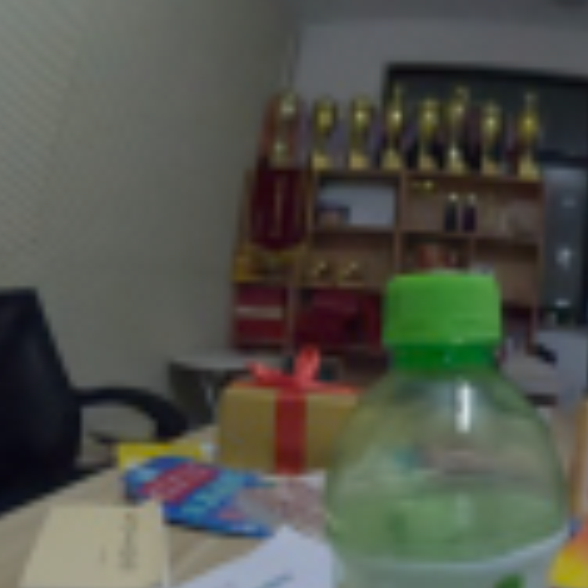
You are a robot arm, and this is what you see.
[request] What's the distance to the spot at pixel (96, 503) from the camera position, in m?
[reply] It's about 0.58 m away.
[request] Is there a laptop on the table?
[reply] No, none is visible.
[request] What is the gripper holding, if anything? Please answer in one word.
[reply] Nothing
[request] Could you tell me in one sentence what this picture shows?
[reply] A clear bottle with a green cap stands close to the camera on a cluttered table in an office-like room, with a ribboned box, a colourful packet, a black chair and shelves topped with golden trophies behind it.
